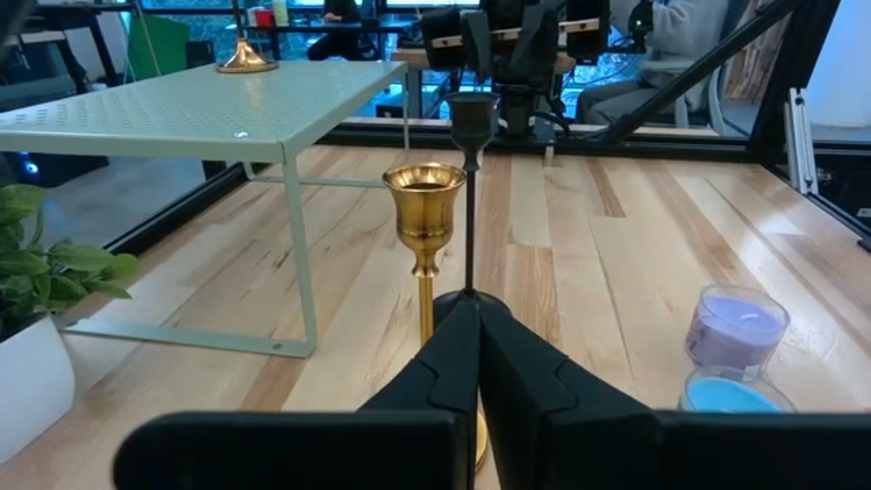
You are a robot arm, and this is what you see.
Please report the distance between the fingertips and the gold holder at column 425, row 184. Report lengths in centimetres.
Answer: 8.8 centimetres.
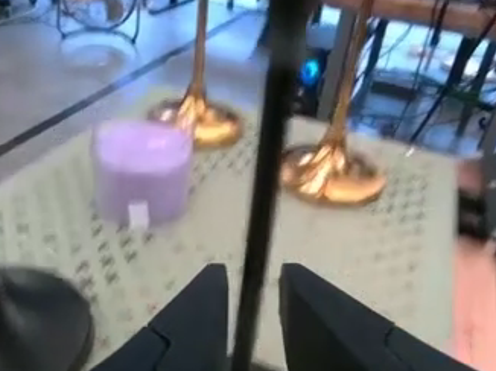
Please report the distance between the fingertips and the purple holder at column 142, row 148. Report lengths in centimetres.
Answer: 14.8 centimetres.
